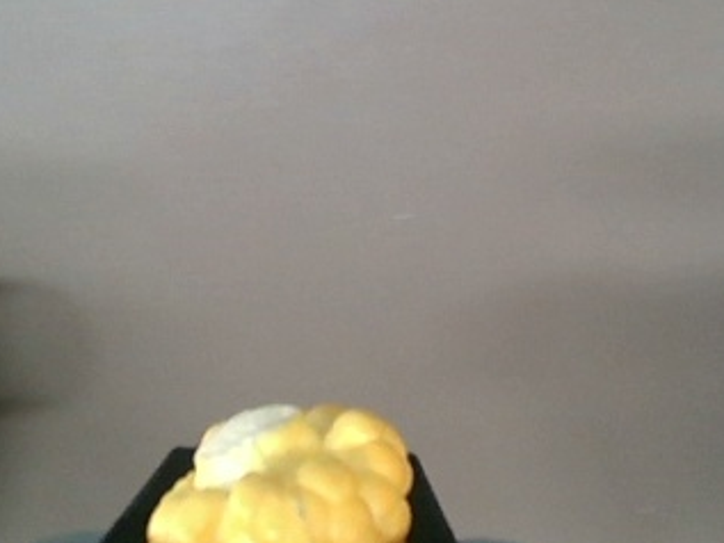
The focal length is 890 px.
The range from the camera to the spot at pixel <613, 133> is 0.374m.
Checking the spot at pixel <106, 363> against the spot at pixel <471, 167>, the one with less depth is the spot at pixel <471, 167>.
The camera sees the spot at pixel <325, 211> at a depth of 0.407m.
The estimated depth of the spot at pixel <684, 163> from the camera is 0.372m.
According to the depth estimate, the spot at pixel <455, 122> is 0.386m from the camera.
